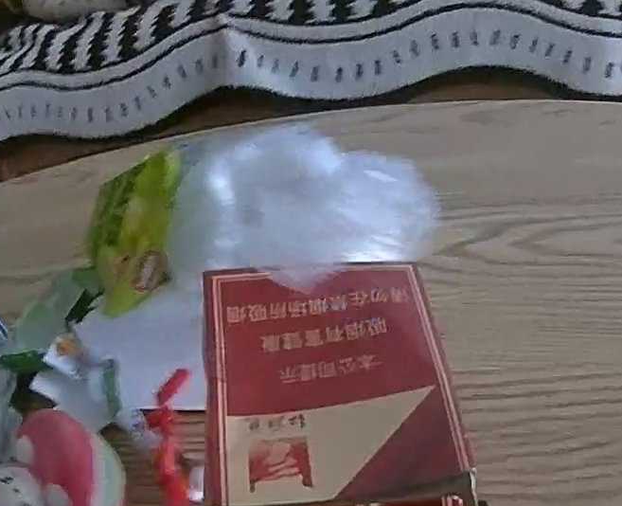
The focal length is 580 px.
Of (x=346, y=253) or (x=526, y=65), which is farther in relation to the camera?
(x=526, y=65)

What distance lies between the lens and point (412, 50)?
861mm

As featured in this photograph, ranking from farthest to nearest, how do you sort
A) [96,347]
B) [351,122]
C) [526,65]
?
[526,65] > [351,122] > [96,347]

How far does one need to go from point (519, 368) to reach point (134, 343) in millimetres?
166

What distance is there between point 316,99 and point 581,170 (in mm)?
614

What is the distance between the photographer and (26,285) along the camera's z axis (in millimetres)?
357

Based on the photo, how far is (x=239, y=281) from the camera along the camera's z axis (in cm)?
13.7

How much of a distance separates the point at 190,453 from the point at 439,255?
6.28 inches

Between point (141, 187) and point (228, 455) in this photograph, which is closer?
point (228, 455)

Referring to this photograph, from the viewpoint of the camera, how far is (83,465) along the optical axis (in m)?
0.181

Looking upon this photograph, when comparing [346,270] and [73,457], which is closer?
[346,270]

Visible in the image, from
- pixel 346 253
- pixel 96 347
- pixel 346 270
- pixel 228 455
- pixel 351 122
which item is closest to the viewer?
pixel 228 455

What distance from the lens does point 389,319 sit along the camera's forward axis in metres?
0.136

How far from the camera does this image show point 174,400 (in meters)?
0.239

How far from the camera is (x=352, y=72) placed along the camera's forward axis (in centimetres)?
88.6

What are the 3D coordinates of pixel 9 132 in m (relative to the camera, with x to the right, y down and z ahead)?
(-0.576, -0.260, 1.010)

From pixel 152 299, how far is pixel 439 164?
0.694ft

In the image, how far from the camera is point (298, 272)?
0.141 metres

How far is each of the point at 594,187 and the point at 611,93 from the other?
2.036ft

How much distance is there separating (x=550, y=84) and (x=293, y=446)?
88.8 cm

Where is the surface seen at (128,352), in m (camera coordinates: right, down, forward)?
(-0.081, 0.041, 0.245)

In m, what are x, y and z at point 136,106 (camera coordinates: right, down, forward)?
(-0.297, -0.262, 0.957)

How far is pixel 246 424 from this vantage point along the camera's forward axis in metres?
0.112
